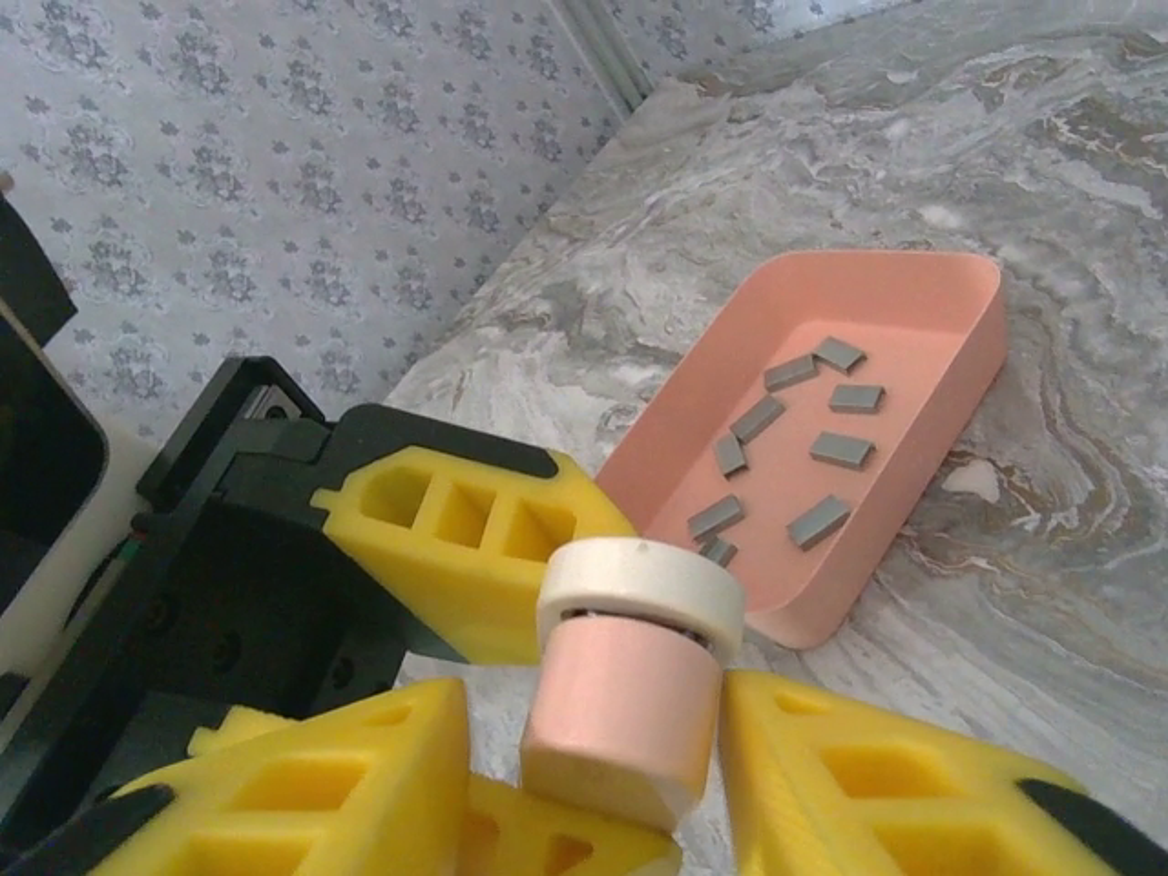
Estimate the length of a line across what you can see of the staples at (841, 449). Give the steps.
Real span ≈ 2.4 cm
Edges: (814, 443), (866, 456)
Apparent span = sqrt((866 - 814)^2 + (456 - 443)^2) = 54 px
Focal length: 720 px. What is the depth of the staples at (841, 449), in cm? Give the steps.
Distance = focal length * real span / apparent span = 720 * 2.4 / 54 = 32.0 cm
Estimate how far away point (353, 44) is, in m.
0.659
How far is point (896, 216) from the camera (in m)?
0.409
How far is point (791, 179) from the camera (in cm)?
50.0
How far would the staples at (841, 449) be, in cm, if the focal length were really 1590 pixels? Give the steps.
Distance = focal length * real span / apparent span = 1590 * 2.4 / 54 = 70.7 cm
